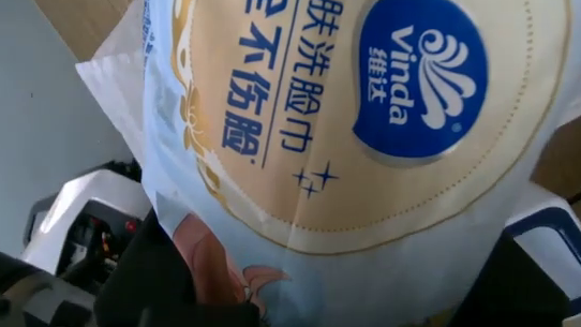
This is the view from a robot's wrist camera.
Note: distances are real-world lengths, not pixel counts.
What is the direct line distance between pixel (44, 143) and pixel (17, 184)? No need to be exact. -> 18 cm.
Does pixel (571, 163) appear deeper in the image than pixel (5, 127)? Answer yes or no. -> No.
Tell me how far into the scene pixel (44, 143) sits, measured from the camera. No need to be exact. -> 111 cm.
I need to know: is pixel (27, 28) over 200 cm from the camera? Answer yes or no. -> No.
